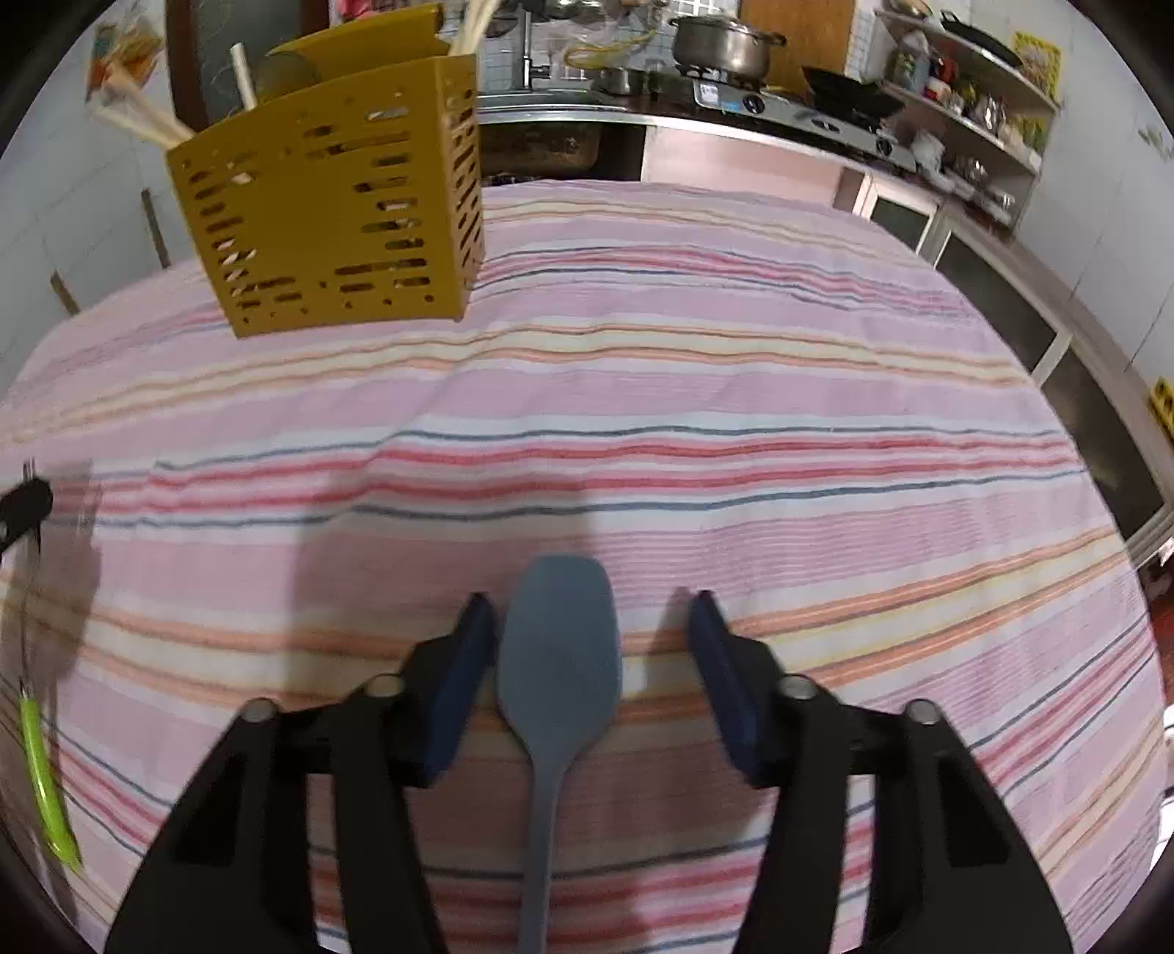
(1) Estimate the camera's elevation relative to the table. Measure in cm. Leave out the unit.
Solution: 12.2
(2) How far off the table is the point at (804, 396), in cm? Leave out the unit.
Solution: 0.0
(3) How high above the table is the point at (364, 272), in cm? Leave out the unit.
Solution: 2.3
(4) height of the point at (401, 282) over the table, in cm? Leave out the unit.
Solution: 1.5
